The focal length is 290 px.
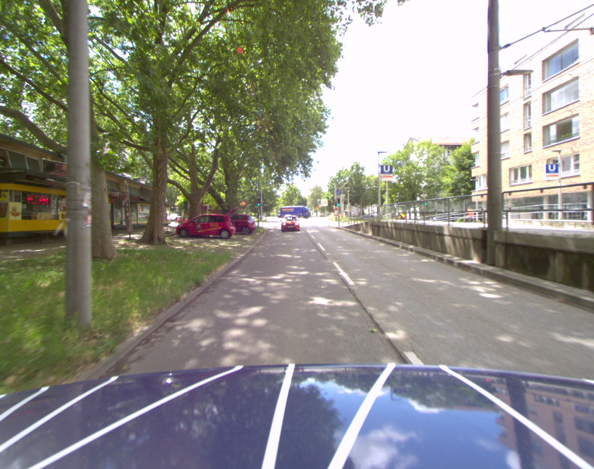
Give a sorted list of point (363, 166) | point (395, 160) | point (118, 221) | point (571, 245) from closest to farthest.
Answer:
point (571, 245) < point (118, 221) < point (395, 160) < point (363, 166)

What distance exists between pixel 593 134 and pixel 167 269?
28457mm

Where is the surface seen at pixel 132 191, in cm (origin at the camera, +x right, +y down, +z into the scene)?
(-1415, -372, 2497)

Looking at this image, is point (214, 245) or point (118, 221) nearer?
point (214, 245)

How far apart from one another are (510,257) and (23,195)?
1712 centimetres

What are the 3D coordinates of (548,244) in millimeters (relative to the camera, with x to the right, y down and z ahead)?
(4603, 164, 5504)

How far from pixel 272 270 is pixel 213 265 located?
1830mm

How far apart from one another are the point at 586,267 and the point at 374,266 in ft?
15.5

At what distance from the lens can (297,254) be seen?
479 inches

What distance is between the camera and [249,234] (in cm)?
2176

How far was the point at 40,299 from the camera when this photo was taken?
4.75 meters

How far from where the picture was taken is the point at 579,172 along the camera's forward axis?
22.0 m

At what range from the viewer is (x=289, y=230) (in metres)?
28.7

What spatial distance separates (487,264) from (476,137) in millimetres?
36169

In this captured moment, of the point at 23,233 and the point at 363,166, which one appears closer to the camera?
the point at 23,233

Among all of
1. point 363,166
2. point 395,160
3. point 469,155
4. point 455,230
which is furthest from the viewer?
point 363,166

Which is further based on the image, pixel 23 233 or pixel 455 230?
pixel 23 233

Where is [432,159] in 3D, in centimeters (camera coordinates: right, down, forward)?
(2610, -1445, 5635)

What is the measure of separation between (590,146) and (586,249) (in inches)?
930

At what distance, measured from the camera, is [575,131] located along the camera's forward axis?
946 inches

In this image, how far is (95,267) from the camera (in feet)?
24.1

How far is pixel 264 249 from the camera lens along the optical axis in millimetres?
14192

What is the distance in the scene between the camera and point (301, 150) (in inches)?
928
